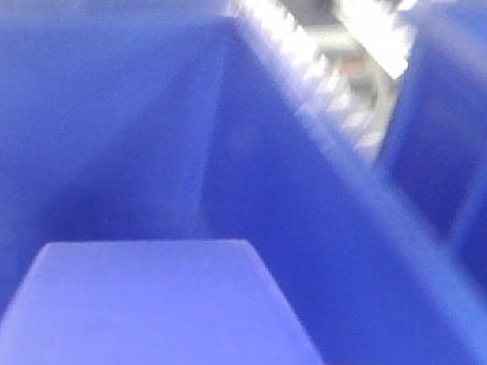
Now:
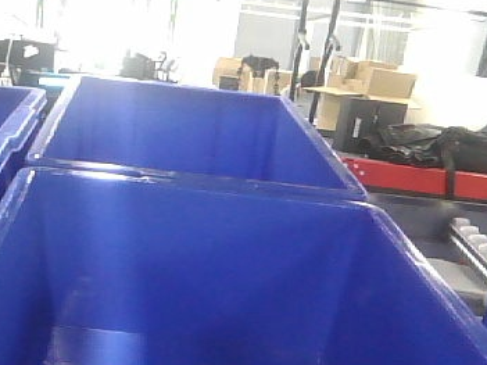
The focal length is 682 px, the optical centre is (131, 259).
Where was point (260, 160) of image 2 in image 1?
out of view
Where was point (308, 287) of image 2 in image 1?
[169, 130]
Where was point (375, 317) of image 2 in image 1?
[256, 171]
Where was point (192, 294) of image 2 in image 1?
[17, 165]
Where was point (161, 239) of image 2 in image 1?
out of view
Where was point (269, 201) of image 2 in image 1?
[98, 21]
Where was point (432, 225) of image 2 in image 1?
out of view
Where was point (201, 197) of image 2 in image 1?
out of view
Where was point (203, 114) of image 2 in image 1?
out of view
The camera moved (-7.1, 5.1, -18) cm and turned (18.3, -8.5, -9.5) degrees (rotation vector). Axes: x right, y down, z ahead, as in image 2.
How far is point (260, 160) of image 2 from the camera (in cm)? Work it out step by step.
In image 1: out of view, so can't triangulate
Depth by eye ~ 110.6 cm
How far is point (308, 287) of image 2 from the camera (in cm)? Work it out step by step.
In image 1: (169, 130)
Lens distortion: small
Corrected for the turn = (169, 130) rotated by (-18.3, 8.5, 9.5) degrees = (275, 366)
Parallax in y = 366 - 287 = 79 px
Pixels from centre = 366 - 259 = 107 px
Depth = (focal length * move down - pixels from centre * move ahead) / parallax = (682 * 5.1 - 107 * (-18)) / 79 = (3478.2 - (-1926)) / 79 = 5404.2 / 79 = 68.4 cm
